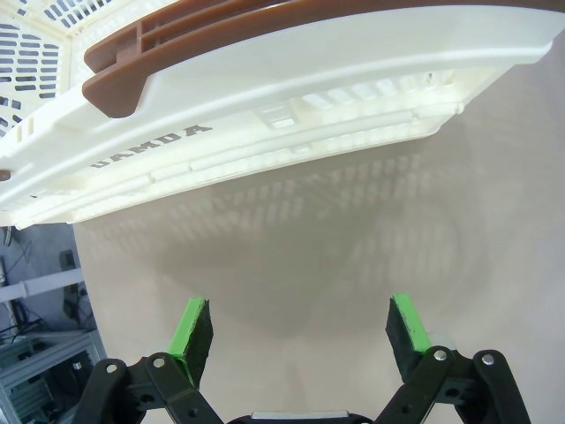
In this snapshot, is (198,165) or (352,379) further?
(352,379)

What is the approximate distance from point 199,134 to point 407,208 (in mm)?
173

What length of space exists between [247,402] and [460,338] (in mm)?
207

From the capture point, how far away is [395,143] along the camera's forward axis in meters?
0.244

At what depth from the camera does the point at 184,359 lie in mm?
96

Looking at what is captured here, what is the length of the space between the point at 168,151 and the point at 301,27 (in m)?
0.122

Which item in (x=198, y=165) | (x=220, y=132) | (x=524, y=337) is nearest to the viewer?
(x=220, y=132)

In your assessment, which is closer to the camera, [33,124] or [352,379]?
[33,124]

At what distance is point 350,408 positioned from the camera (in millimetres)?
258

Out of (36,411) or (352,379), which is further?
(36,411)

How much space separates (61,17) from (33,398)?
1715 millimetres

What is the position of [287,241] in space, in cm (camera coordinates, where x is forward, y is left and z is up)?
(26.3, -0.5, -2.0)

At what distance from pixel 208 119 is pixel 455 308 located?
9.70 inches

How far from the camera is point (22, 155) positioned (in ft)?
0.292

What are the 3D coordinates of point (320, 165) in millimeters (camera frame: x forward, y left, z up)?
(256, -32, 42)

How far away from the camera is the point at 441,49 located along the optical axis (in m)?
0.078

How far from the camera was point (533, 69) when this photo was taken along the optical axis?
21.5 centimetres

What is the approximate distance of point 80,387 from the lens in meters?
1.060

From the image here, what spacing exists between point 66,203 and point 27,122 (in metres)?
0.130

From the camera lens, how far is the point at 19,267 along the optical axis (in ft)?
4.683

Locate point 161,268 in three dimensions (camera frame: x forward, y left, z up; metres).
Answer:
(0.285, 0.113, -0.048)

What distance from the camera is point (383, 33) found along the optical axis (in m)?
0.070

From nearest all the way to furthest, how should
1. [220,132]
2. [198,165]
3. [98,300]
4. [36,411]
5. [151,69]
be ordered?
[151,69], [220,132], [198,165], [98,300], [36,411]
